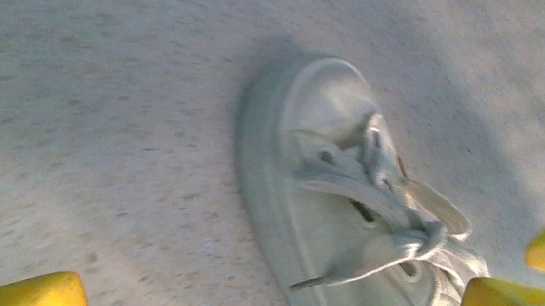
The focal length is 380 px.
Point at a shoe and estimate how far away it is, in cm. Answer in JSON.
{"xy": [368, 255], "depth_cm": 17.5}
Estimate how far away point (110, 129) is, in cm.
21.8
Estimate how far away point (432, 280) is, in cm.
18.5
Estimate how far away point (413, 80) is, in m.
0.331
